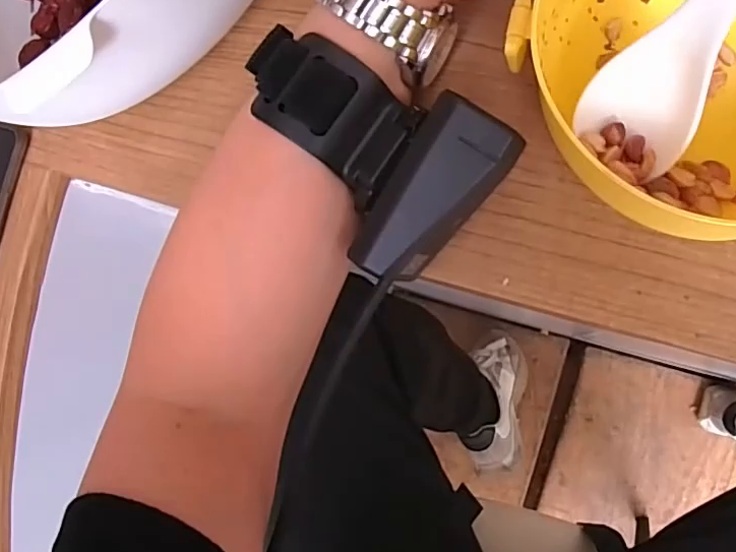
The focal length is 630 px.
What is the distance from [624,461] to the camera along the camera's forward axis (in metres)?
0.896

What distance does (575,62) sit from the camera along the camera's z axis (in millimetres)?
233

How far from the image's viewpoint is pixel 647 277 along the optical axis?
0.223m

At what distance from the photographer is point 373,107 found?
0.704 ft

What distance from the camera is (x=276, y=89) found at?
0.674 ft

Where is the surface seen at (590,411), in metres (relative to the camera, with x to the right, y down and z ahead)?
(0.340, 0.214, 0.917)

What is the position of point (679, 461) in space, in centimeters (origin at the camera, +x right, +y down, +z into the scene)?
(48.0, 29.8, 87.0)

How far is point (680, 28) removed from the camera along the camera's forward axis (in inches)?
6.82

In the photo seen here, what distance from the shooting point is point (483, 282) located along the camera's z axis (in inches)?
9.38

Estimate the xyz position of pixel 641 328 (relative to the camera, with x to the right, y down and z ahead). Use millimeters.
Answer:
(103, 20, 222)

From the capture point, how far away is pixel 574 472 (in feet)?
3.025

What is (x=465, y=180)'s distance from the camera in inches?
8.21
